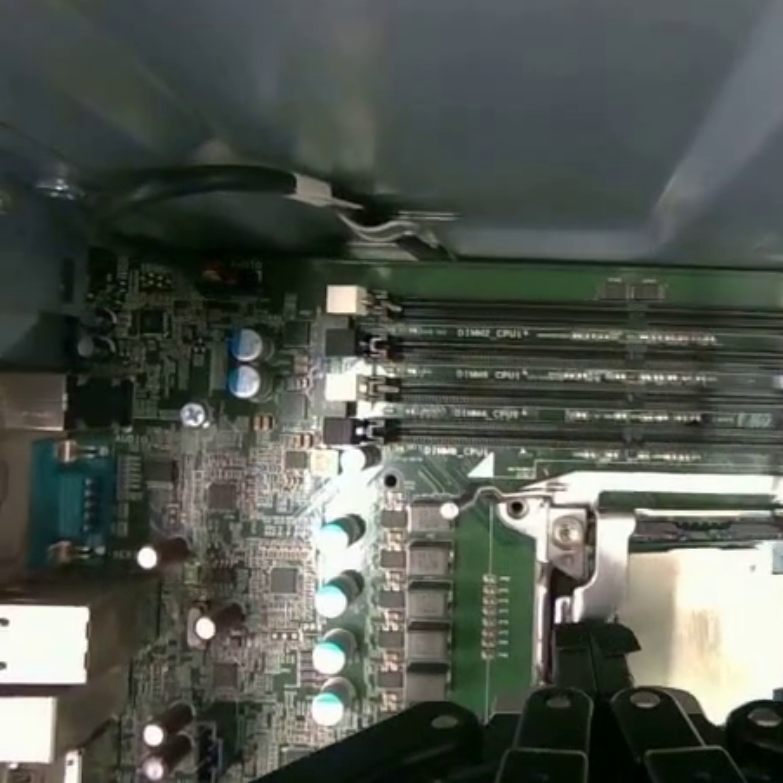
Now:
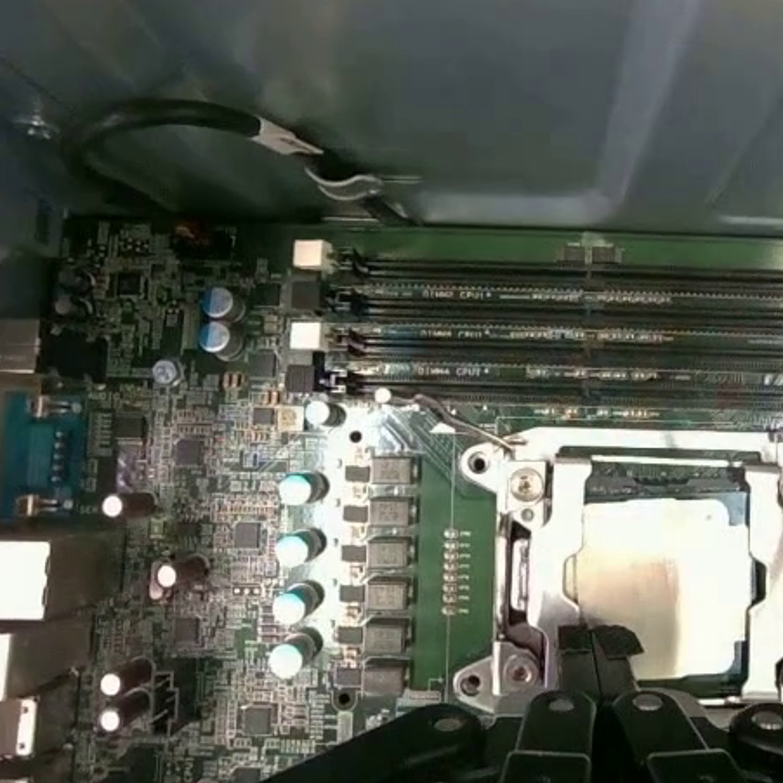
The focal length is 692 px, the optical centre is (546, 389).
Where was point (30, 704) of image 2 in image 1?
[75, 756]
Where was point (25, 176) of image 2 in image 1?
[48, 238]
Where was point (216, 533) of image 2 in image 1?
[251, 579]
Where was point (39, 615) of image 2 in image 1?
[82, 679]
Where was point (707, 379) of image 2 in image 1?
[750, 421]
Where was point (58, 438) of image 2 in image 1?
[87, 486]
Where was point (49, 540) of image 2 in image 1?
[88, 604]
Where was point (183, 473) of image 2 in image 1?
[215, 517]
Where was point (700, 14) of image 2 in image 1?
out of view
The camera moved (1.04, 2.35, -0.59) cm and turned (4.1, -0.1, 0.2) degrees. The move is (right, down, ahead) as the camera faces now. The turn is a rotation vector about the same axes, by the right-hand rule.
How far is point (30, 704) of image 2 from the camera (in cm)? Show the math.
In image 1: (75, 756)
Lens distortion: too large to triangulate
Estimated depth ≈ 15.6 cm
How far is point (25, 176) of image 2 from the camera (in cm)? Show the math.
In image 1: (48, 238)
Lens distortion: too large to triangulate
Estimated depth ≈ 13.4 cm
